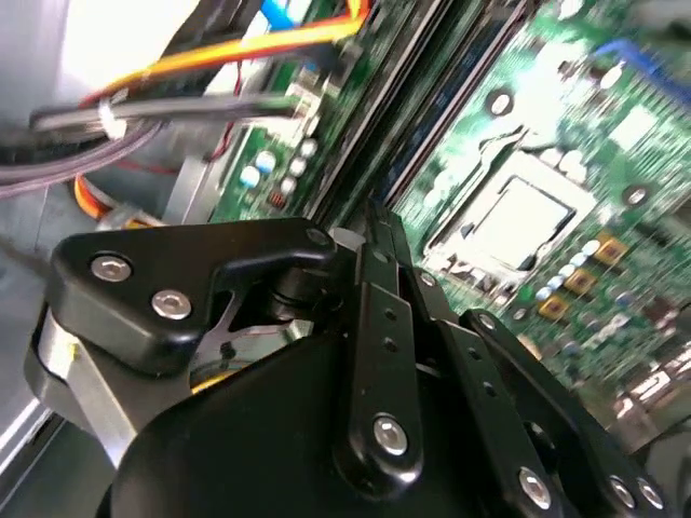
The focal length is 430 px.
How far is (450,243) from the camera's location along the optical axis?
0.635ft

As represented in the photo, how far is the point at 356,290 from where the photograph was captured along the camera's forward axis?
0.101 meters

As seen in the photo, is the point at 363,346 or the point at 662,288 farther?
the point at 662,288

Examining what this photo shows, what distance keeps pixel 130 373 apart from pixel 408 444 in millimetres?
47

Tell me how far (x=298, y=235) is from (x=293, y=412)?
0.182ft

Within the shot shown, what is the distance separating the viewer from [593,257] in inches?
7.69

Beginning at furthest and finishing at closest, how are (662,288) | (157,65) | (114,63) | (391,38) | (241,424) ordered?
(662,288) > (114,63) > (391,38) > (157,65) > (241,424)

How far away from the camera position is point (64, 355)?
75mm

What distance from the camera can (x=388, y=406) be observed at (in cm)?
7.0

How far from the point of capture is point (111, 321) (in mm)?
68

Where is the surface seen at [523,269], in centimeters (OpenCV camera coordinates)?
(8.3, 0.6, 19.8)

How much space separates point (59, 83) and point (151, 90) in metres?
0.102

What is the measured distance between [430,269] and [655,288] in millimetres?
111

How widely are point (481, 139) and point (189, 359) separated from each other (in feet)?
0.473

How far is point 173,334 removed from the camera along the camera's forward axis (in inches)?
2.75

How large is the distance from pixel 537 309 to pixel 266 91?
164 mm

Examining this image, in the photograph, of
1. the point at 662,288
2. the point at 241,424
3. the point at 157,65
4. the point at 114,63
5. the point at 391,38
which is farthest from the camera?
the point at 662,288

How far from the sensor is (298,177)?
17.6 cm

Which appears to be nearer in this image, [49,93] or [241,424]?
[241,424]

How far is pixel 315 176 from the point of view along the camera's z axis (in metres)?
0.175

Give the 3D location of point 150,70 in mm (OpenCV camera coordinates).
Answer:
(-54, -51, 118)

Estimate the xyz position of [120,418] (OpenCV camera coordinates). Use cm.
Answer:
(-3.5, 2.5, 6.6)

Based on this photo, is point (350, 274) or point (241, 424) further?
point (350, 274)
